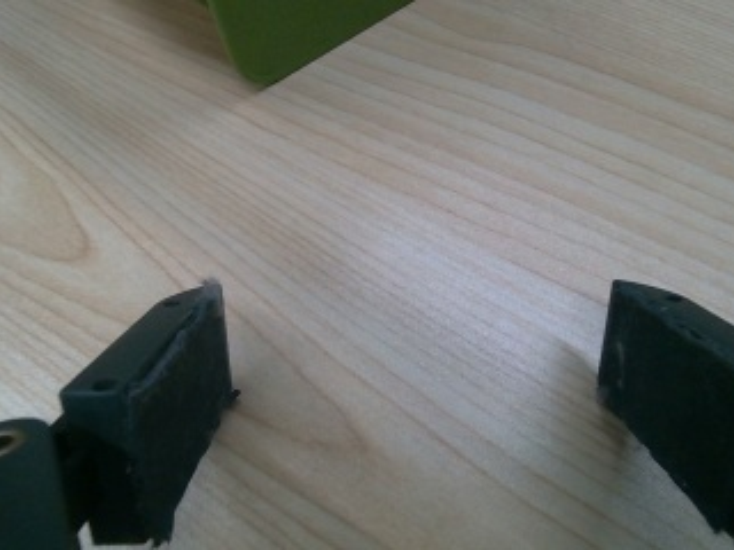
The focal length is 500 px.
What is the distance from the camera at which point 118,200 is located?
0.127 m

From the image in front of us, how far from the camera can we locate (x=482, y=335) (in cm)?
11.0

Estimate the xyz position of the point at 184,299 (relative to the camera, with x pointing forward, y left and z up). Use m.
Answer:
(0.083, 0.030, -0.004)

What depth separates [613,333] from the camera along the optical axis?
0.281 feet

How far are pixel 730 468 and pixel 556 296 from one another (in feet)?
0.184

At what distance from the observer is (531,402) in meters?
0.103

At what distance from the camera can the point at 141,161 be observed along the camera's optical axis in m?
0.134

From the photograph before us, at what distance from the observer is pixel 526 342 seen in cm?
10.9

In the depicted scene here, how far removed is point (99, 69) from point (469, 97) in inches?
4.41

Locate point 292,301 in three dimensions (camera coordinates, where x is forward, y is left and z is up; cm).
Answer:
(11.4, 1.7, -0.6)

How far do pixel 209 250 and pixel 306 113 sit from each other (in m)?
0.050

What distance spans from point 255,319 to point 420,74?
9.0cm

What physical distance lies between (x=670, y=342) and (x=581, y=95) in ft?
0.325

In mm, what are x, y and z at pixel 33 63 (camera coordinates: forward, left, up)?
(154, 103, 65)

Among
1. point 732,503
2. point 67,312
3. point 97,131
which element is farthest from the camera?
point 97,131

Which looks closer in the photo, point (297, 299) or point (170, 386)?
point (170, 386)

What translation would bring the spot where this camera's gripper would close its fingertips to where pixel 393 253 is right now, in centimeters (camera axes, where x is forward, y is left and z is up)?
(0.8, 0.4, 1.2)

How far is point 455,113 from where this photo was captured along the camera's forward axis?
0.142 m

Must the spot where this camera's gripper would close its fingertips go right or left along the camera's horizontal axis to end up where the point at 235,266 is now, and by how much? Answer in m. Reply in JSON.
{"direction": "left", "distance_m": 0.041}

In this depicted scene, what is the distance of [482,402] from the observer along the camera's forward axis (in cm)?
10.3

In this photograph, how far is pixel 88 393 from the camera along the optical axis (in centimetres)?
5.8

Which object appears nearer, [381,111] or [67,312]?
[67,312]

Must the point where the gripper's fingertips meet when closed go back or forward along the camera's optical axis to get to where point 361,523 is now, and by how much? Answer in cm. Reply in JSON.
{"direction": "back", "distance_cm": 2.0}

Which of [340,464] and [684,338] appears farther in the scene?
[340,464]

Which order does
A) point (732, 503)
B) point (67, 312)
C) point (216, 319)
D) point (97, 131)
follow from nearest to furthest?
point (732, 503)
point (216, 319)
point (67, 312)
point (97, 131)

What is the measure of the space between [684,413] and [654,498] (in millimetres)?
36

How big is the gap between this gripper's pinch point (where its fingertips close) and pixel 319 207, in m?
0.035
